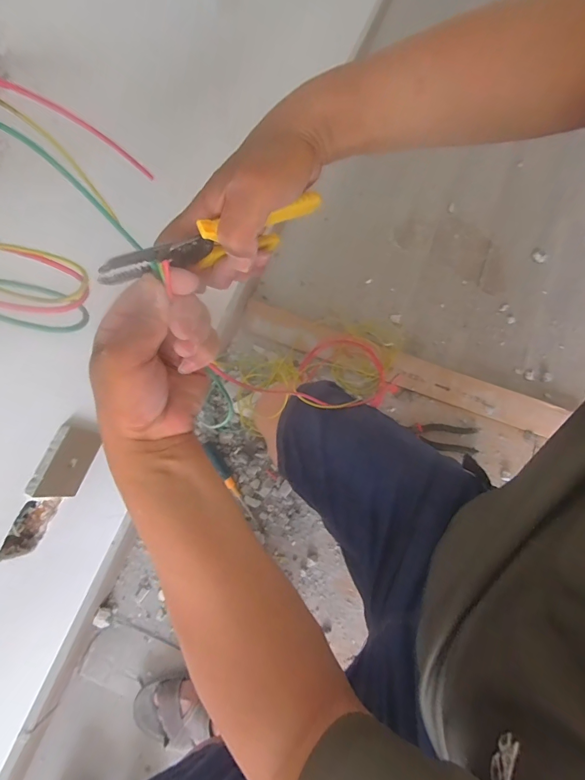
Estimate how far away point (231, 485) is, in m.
0.776
